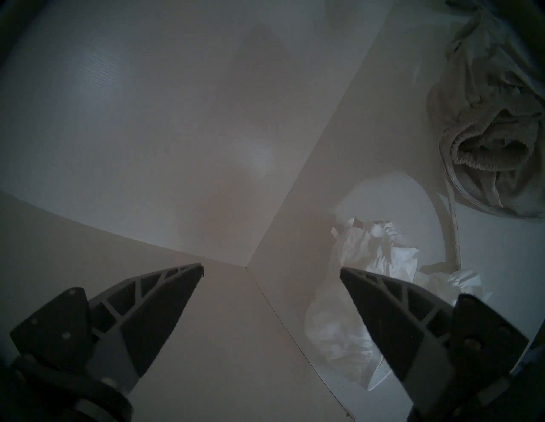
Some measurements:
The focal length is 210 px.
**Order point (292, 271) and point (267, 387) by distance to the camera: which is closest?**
Point (267, 387) is the nearer one.

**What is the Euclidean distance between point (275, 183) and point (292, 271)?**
Straight line: 20.6 cm.

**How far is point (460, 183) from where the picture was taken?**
Estimated at 22.7 cm.

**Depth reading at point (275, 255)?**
I'd estimate 48.3 cm.

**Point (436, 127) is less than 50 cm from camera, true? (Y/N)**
Y

